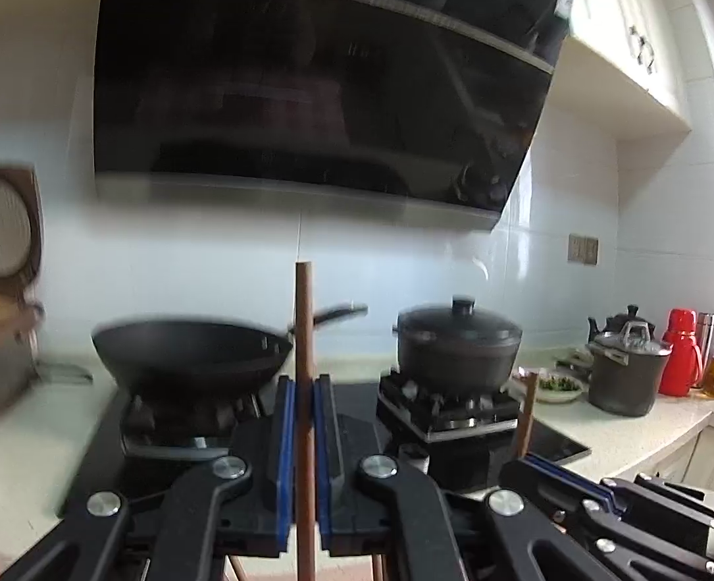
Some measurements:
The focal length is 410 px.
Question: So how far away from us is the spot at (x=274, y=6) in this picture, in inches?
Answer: About 21.6 inches.

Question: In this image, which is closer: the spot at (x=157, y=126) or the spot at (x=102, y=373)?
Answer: The spot at (x=157, y=126) is closer.

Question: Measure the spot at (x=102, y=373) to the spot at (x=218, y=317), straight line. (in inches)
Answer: It's about 11.6 inches.

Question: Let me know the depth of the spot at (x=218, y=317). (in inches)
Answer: It's 34.2 inches away.

